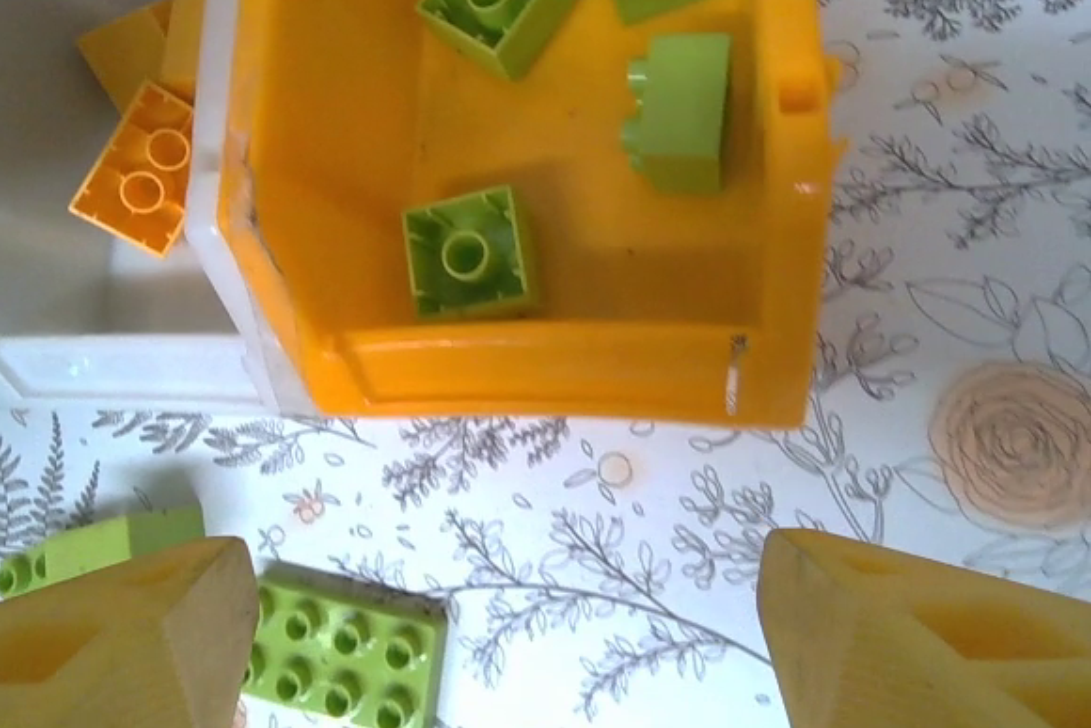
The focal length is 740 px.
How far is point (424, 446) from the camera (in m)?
0.218
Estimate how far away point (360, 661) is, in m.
0.202
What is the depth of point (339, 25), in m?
0.189
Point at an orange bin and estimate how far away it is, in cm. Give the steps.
Position in the image: (531, 369)
Edges: (194, 132), (828, 132)
Size in pixels = 828 − 194 = 634 px
Actual size ≈ 13.1 cm
Distance = focal length × actual size ÷ size in pixels = 740 × 13.1 ÷ 634 = 15.3 cm
